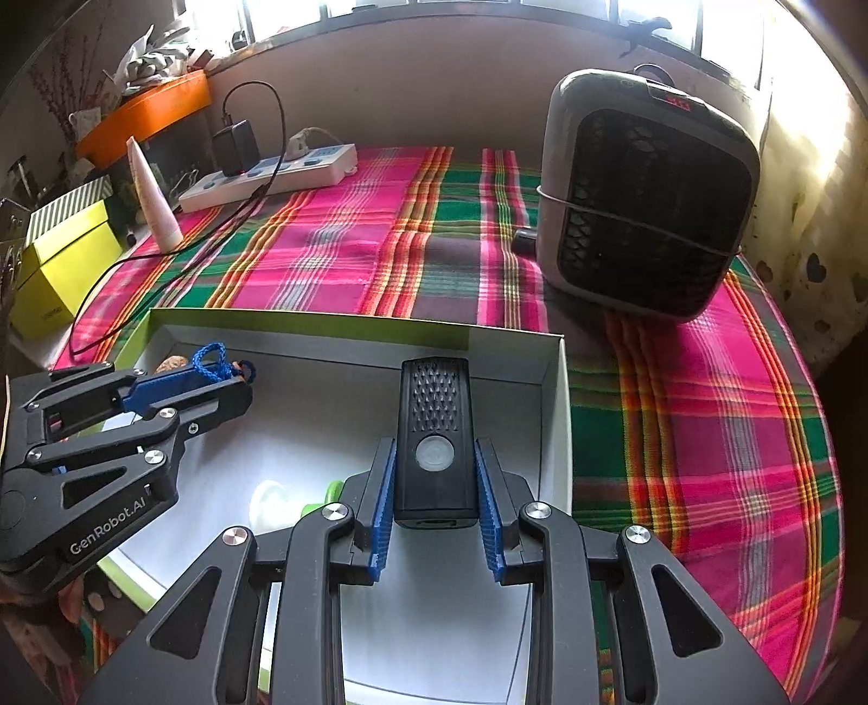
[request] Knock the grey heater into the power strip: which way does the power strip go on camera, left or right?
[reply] left
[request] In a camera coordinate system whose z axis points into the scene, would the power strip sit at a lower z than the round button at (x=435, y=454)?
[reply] no
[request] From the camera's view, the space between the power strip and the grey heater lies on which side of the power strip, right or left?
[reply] right
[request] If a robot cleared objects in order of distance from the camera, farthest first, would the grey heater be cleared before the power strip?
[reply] no
